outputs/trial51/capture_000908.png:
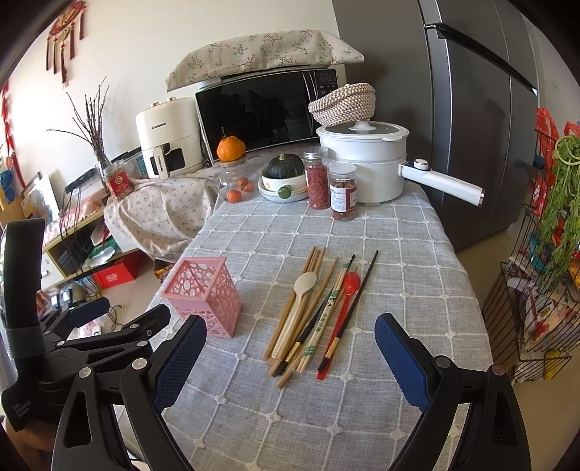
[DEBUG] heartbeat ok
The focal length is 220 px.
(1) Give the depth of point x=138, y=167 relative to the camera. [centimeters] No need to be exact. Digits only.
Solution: 68
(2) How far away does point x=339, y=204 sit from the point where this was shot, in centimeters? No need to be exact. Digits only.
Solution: 46
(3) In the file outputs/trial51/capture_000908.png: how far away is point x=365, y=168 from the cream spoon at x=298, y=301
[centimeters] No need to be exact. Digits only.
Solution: 32
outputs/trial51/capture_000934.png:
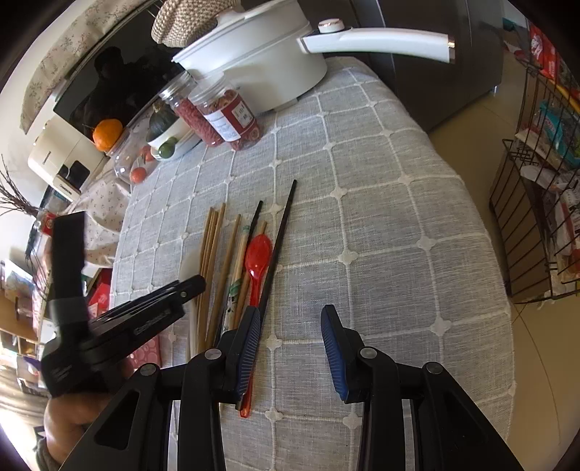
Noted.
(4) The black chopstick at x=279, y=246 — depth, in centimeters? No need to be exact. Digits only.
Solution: 22
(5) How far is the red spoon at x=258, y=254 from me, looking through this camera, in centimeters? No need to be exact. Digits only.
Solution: 22
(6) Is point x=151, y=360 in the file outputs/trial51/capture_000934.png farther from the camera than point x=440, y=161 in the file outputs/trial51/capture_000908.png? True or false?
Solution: false
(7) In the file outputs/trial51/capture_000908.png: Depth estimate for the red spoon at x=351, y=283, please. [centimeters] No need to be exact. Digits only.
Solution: 34
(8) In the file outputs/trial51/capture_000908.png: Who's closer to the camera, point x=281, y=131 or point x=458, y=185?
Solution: point x=458, y=185
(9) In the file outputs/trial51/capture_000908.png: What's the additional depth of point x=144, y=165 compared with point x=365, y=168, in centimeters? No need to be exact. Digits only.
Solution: 23
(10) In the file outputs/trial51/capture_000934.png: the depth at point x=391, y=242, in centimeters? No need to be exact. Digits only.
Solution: 18
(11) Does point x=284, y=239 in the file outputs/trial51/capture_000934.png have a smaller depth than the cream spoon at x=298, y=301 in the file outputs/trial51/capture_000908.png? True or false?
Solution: true
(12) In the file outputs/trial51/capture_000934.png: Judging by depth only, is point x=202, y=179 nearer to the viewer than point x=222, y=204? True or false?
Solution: false
